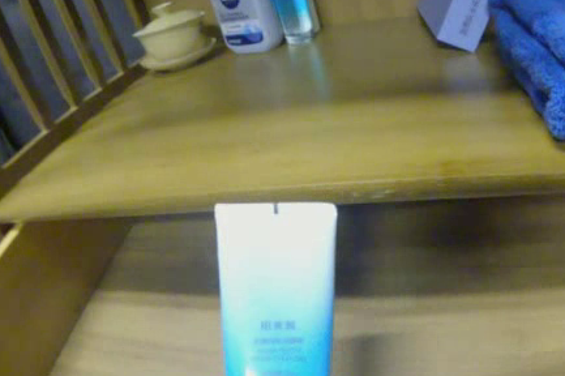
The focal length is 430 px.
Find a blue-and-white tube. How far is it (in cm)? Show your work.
Location: (275, 320)
Opposite edges: (223, 352), (330, 352)
Size in the image = 330 - 223 = 107 px
True size: about 3.2 cm
Distance from the camera = focal length * true size / size in the image = 430 * 3.2 / 107 = 12.9 cm
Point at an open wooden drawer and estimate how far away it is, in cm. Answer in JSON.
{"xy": [505, 359], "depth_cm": 20.7}
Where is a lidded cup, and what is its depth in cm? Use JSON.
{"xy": [172, 33], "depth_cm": 37.8}
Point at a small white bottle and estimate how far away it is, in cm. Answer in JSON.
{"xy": [243, 4], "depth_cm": 35.3}
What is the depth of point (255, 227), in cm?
12.2
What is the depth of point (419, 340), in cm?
23.2
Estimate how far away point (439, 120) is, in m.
0.21
